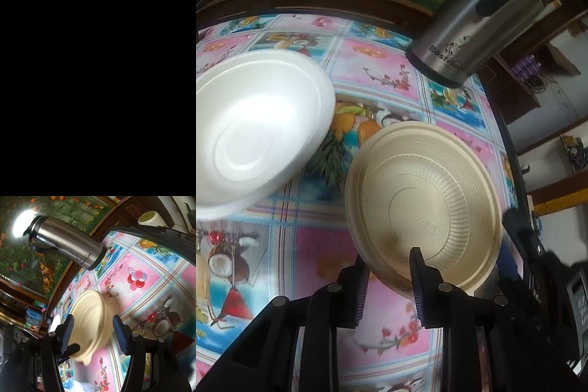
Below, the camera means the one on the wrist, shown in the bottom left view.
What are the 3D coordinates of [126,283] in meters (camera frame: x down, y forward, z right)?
(-0.020, 0.180, 0.056)

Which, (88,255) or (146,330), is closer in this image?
(146,330)

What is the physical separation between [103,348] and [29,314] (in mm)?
1855

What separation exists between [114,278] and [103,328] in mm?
130

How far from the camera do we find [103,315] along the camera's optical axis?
13.1 cm

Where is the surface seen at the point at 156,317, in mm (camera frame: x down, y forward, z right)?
(31, 106, 80)

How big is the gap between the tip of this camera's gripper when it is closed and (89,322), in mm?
89

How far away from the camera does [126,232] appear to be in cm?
25.7

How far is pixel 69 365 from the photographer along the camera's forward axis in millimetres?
210

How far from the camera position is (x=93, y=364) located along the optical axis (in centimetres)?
15.0

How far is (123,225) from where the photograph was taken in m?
0.28

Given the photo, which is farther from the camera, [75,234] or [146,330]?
[75,234]

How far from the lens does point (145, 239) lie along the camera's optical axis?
17.3 centimetres

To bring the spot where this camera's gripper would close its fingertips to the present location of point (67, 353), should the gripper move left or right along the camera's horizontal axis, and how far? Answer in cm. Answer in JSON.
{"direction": "left", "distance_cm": 4.6}

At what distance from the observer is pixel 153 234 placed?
5.89 inches

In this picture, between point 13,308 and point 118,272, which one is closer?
point 118,272

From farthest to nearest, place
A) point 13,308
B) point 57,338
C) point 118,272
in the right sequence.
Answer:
point 13,308 → point 118,272 → point 57,338

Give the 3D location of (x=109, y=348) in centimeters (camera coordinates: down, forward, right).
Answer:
(9.6, 14.3, 2.2)

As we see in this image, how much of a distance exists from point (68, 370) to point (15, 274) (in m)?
1.56

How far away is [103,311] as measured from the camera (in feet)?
0.44

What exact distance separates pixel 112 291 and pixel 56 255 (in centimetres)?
112.3

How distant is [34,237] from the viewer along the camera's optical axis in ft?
0.70

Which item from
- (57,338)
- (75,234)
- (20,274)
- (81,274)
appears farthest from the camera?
(20,274)

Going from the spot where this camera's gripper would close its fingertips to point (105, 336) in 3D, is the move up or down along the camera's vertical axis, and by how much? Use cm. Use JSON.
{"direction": "down", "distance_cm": 2.7}

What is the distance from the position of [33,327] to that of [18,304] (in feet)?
2.37

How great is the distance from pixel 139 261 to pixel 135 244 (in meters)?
0.06

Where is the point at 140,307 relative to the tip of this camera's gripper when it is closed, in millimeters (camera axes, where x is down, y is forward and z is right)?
(-16, 4, 72)
